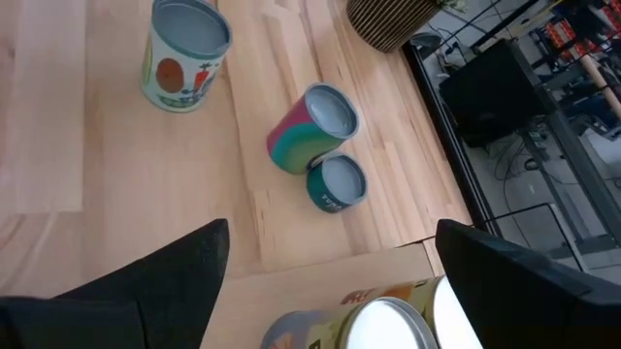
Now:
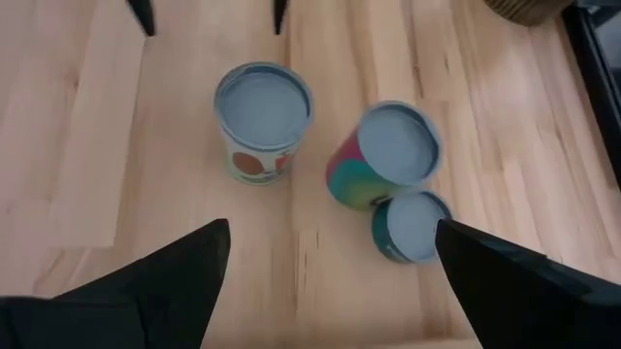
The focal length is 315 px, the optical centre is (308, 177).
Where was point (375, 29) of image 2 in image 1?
[287, 41]
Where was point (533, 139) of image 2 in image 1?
[398, 127]
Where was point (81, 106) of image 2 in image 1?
[22, 74]
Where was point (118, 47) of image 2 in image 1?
[57, 24]
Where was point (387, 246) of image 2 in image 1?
[323, 196]
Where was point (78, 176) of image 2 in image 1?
[29, 143]
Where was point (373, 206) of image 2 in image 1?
[307, 168]
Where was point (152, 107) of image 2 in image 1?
[104, 83]
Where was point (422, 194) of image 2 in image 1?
[342, 157]
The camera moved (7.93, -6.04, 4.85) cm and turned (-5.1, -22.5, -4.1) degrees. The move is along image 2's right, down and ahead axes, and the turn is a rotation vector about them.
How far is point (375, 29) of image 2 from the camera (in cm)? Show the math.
Match in image 1: (287, 41)
Lens distortion: small
Corrected for the turn = (287, 41) rotated by (5.1, 22.5, 4.1) degrees = (429, 0)
Shift in x = 429 - 375 = 54 px
Pixels from centre = 429 - 308 = 121 px
Depth = (focal length * move right - pixels from centre * move ahead) / shift = (315 * 7.93 - 121 * 4.85) / 54 = (2497.95 - 586.85) / 54 = 1911.1 / 54 = 35.4 cm
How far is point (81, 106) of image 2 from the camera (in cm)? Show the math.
Match in image 1: (22, 74)
Lens distortion: small
Corrected for the turn = (22, 74) rotated by (5.1, 22.5, 4.1) degrees = (197, 55)
Shift in x = 197 - 81 = 116 px
Pixels from centre = 197 - 308 = -111 px
Depth = (focal length * move right - pixels from centre * move ahead) / shift = (315 * 7.93 - (-111) * 4.85) / 116 = (2497.95 - (-538.35)) / 116 = 3036.3 / 116 = 26.2 cm
